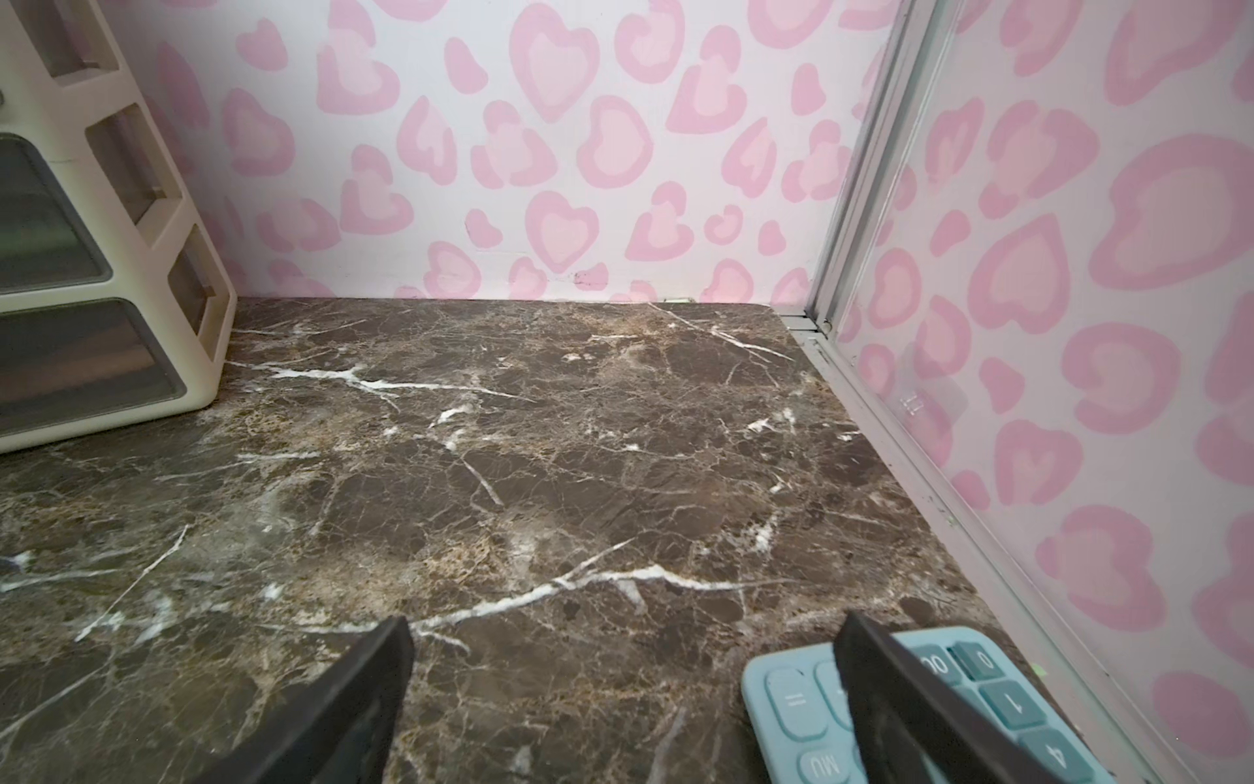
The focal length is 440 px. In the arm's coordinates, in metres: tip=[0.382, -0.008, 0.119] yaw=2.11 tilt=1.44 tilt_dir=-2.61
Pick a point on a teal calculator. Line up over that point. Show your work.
Teal calculator: at (801, 699)
Where the gripper would land: below the picture
Gap right in the picture ≈ 0.075 m
Gap up in the picture ≈ 0.031 m
Picture right, in the arm's axes = (cos(yaw), sin(yaw)) = (cos(2.11), sin(2.11)) = (-0.513, 0.858)
Picture up, in the arm's axes = (-sin(yaw), cos(yaw)) = (-0.858, -0.513)
Move = gap right · picture right + gap up · picture up = 0.075 · (-0.513, 0.858) + 0.031 · (-0.858, -0.513) = (-0.065, 0.048) m
Target = tip + move = (0.382, -0.008) + (-0.065, 0.048) = (0.317, 0.040) m
Length of the move = √((-0.065)² + 0.048²) = 0.081 m
Lined up to begin with (within 0.02 m)? 0.081 ≥ 0.02, so no
